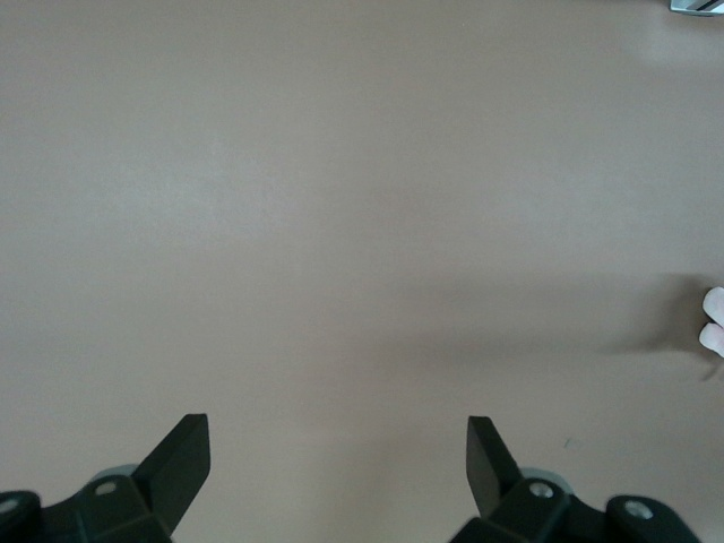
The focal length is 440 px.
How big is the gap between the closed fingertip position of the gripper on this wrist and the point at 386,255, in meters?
0.475

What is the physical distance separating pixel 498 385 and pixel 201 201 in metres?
0.505

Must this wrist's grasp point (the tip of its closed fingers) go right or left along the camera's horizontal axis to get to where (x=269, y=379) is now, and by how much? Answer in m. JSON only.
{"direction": "left", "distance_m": 0.128}

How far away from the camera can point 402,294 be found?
635 millimetres

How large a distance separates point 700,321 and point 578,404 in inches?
8.97

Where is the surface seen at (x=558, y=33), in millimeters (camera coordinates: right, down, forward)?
(272, -343, 613)

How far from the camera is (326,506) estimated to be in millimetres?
658

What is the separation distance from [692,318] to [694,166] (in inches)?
9.02

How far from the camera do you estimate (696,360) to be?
67.5 cm

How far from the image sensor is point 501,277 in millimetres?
643

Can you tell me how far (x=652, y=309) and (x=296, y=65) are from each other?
63.3 centimetres

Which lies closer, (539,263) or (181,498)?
(181,498)

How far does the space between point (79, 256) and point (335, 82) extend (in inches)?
16.82

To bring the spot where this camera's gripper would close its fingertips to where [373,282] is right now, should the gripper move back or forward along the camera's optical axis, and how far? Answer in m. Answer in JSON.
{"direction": "forward", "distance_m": 0.467}

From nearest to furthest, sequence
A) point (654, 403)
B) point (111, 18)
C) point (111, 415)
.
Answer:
point (111, 18)
point (111, 415)
point (654, 403)

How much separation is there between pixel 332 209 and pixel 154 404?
14.90 inches

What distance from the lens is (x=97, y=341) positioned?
2.013ft

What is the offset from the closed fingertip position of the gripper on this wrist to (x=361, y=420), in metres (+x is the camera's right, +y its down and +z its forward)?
(0.004, 0.151, 0.485)

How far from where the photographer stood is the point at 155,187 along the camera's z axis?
0.599m

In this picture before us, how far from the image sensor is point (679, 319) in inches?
26.26

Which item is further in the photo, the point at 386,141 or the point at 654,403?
the point at 654,403

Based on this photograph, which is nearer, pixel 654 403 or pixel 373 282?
pixel 373 282

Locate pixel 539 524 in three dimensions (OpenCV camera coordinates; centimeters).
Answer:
(3.7, 5.3, 9.3)

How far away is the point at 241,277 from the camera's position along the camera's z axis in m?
0.618

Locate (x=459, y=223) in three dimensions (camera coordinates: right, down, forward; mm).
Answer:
(136, -76, 631)

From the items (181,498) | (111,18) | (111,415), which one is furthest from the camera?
(111,415)

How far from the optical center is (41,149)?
585mm
